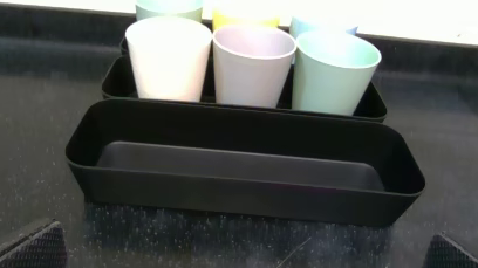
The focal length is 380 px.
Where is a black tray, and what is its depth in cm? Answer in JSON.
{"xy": [203, 157], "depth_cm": 36.6}
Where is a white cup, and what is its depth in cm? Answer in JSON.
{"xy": [179, 32], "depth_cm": 38.7}
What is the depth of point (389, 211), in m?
0.310
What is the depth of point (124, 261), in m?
0.273
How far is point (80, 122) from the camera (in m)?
0.316
